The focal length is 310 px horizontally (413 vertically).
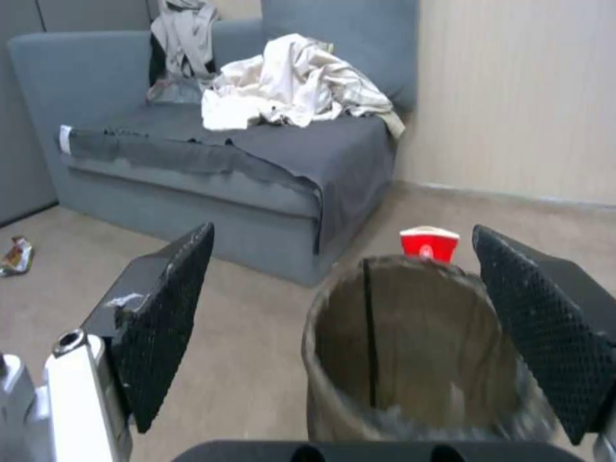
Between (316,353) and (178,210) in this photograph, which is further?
(178,210)

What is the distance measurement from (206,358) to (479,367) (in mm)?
537

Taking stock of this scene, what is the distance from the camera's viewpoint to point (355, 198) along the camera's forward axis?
90.0 cm

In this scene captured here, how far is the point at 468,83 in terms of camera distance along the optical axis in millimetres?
1195

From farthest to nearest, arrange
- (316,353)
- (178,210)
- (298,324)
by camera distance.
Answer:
(178,210)
(298,324)
(316,353)

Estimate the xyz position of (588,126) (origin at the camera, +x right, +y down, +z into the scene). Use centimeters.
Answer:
(97.0, -28.3, 108.2)

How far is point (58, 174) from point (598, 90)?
2105mm

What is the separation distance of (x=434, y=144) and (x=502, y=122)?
0.249 meters

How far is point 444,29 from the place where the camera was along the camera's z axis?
3.849 feet

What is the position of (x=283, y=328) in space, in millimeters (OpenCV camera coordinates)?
(-59, 167, 758)

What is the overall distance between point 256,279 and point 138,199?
0.543 m

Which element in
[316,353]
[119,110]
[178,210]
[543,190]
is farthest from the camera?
[119,110]

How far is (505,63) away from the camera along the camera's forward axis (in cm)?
112.7

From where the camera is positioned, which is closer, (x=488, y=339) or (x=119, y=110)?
(x=488, y=339)

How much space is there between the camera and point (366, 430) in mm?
257

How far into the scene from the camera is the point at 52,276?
985mm

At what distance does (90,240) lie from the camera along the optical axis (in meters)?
1.168

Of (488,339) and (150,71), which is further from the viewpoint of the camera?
(150,71)

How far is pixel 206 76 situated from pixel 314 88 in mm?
711

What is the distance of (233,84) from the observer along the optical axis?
1.189m

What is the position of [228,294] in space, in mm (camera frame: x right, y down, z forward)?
(-218, 123, 869)

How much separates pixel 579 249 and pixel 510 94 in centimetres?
47.6

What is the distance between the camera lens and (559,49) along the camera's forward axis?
1.053m
